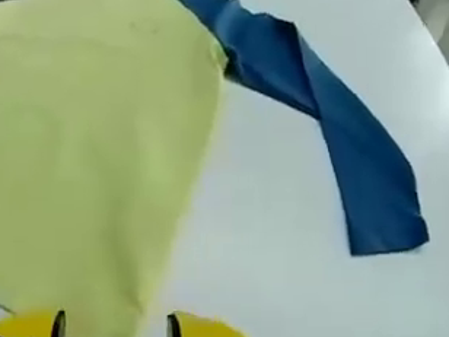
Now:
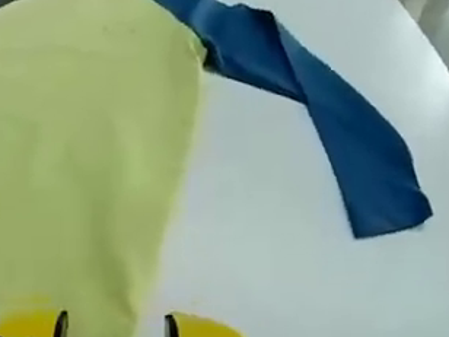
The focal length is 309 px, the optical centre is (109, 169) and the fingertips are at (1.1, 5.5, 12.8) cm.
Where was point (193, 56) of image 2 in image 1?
[214, 63]
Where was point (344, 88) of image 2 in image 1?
[358, 106]
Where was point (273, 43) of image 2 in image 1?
[293, 56]
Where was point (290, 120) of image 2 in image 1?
[303, 134]
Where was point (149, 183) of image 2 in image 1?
[165, 185]
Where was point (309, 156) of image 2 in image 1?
[318, 171]
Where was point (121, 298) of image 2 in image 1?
[131, 295]
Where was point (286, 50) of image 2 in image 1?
[305, 65]
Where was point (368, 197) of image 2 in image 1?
[371, 216]
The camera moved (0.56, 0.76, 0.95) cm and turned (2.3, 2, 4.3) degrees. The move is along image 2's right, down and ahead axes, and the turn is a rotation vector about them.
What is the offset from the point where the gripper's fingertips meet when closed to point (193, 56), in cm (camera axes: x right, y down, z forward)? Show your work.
In image 1: (214, 63)
Lens distortion: too large to triangulate
Estimated depth: about 23.9 cm
Right of the camera: about 7.0 cm
Down from the camera: about -9.4 cm
Offset = (right, down, depth) - fingertips = (7.0, -9.4, 23.9) - (1.1, 5.5, 12.8) = (5.9, -14.9, 11.1) cm
If I closed now, would that point be between the fingertips? no
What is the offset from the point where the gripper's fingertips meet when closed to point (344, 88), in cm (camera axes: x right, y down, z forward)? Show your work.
In image 1: (358, 106)
Lens distortion: too large to triangulate
Estimated depth: about 21.2 cm
Right of the camera: about 21.2 cm
Down from the camera: about -7.3 cm
Offset = (right, down, depth) - fingertips = (21.2, -7.3, 21.2) - (1.1, 5.5, 12.8) = (20.1, -12.8, 8.4) cm
If I closed now, would that point be between the fingertips? no
